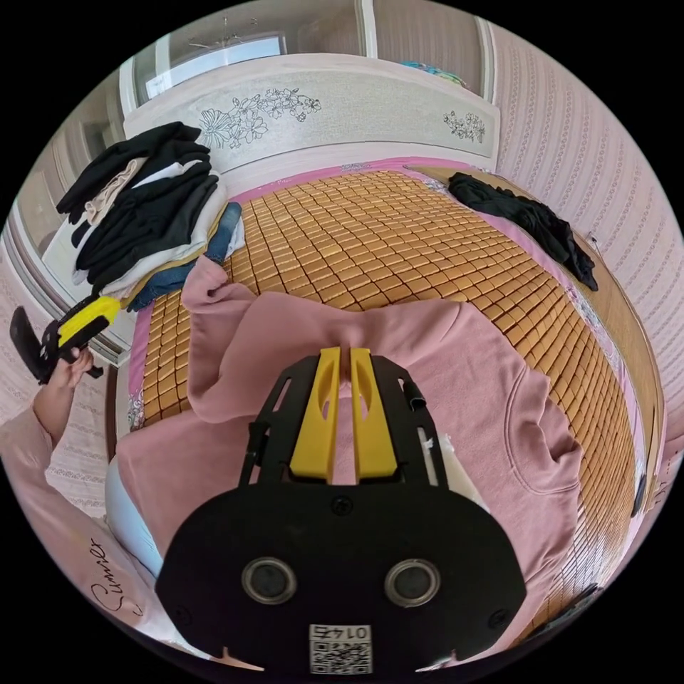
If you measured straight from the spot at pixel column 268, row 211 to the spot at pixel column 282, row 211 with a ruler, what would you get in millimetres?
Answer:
About 54 millimetres, straight-line.
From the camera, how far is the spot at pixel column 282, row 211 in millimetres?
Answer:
Looks like 461 millimetres.
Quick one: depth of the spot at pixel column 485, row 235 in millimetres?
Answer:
It's roughly 398 millimetres from the lens.
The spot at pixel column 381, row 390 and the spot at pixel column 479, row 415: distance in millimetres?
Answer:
Around 192 millimetres.
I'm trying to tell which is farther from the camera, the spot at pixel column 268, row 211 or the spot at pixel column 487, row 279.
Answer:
It's the spot at pixel column 268, row 211.
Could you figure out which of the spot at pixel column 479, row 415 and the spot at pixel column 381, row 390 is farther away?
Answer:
That's the spot at pixel column 479, row 415.
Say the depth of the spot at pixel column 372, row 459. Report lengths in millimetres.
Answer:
It's roughly 60 millimetres from the lens.
